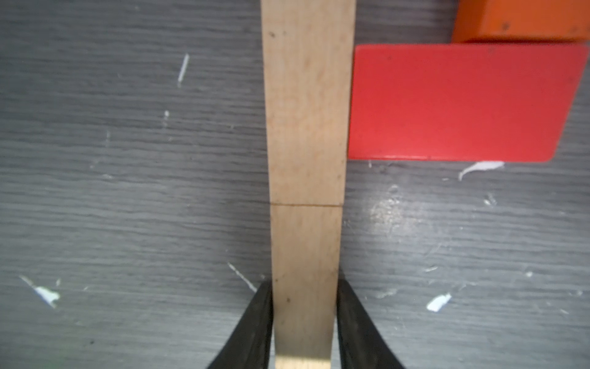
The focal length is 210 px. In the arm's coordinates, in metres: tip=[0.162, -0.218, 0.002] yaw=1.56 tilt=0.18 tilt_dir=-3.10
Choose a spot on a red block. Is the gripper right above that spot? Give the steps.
Red block: pixel (460, 102)
Spot straight below the gripper: (300, 293)
Gap right in the picture: about 0.042 m
Gap up in the picture: about 0.077 m
Picture right, in the arm's axes = (cos(yaw), sin(yaw)) = (cos(1.56), sin(1.56)) = (0.011, 1.000)
Picture up, in the arm's axes = (-sin(yaw), cos(yaw)) = (-1.000, 0.011)
Move = gap right * picture right + gap up * picture up = 0.042 * (0.011, 1.000) + 0.077 * (-1.000, 0.011) = (-0.077, 0.043) m
New position = tip + move = (0.162, -0.218) + (-0.077, 0.043) = (0.085, -0.175) m
Length of the move = sqrt((-0.077)^2 + 0.043^2) = 0.088 m
Lined up (within 0.02 m)? 0.088 >= 0.02, so no
